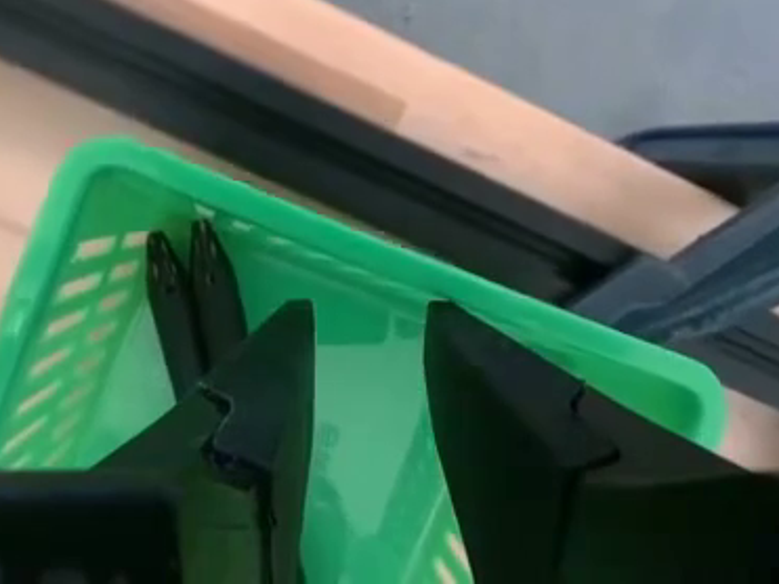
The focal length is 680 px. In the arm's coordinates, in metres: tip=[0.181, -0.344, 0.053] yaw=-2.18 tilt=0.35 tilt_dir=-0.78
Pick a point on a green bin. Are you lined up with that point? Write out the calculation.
Green bin: pixel (72, 391)
Going straight down, the gripper lands at: (341, 284)
Gap right in the image ≈ -0.058 m
Gap up in the image ≈ -0.020 m
Image right, in the arm's axes = (cos(yaw), sin(yaw)) = (cos(-2.18), sin(-2.18)) = (-0.572, -0.820)
Image up, in the arm's axes = (-sin(yaw), cos(yaw)) = (0.820, -0.572)
Move = gap right × image right + gap up × image up = -0.058 × (-0.572, -0.820) + (-0.020) × (0.820, -0.572) = (0.017, 0.059) m
Target = tip + move = (0.181, -0.344) + (0.017, 0.059) = (0.198, -0.285) m
Distance to move = √(0.017² + 0.059²) = 0.061 m
Lined up (within 0.02 m)? 0.061 ≥ 0.02, so no
